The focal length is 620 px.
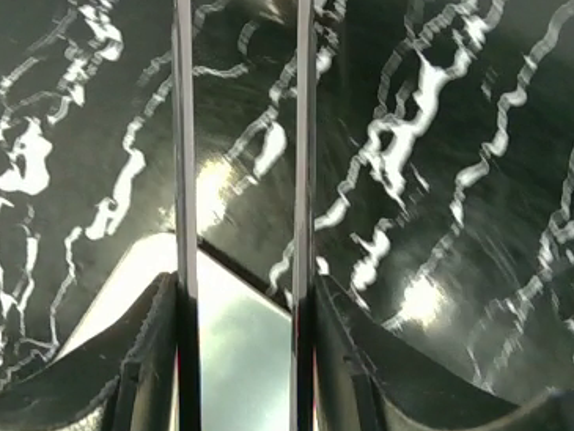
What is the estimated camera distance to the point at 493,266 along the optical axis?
0.29m

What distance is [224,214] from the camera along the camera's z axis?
305 millimetres

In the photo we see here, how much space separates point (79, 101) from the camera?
31.4 centimetres

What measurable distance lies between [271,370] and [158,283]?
182 mm

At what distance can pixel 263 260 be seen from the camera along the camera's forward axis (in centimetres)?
30.4

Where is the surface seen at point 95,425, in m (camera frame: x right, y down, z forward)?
(-0.020, 0.022, 0.063)

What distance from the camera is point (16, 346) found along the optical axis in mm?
325

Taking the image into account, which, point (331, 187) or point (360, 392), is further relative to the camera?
point (331, 187)

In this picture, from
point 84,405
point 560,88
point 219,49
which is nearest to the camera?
point 84,405

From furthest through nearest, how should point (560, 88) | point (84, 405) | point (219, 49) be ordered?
point (219, 49)
point (560, 88)
point (84, 405)

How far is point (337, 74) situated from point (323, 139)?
0.103ft

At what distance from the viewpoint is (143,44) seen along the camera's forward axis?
308mm

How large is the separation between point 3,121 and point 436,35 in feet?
0.74

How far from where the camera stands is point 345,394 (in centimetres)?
8.7

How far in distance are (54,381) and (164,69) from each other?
0.25 metres

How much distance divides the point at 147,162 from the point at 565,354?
8.59 inches

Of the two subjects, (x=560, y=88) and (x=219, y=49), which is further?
(x=219, y=49)

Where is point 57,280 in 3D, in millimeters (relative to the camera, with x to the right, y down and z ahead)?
(-121, 34, 320)

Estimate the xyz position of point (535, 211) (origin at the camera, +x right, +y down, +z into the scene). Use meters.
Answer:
(0.113, -0.002, 0.285)

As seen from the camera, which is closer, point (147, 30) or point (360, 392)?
point (360, 392)

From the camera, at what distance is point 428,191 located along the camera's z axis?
0.956ft

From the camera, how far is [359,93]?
0.29m

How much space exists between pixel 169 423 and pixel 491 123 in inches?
8.78
